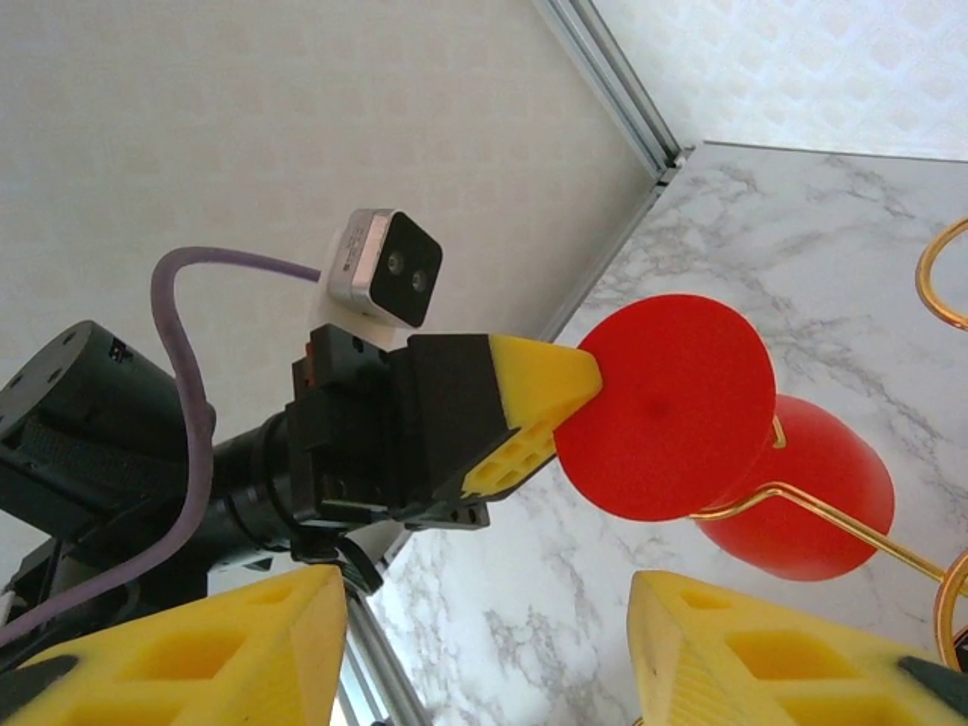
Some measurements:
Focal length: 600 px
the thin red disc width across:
5.5 centimetres.
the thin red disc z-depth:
18.1 centimetres.
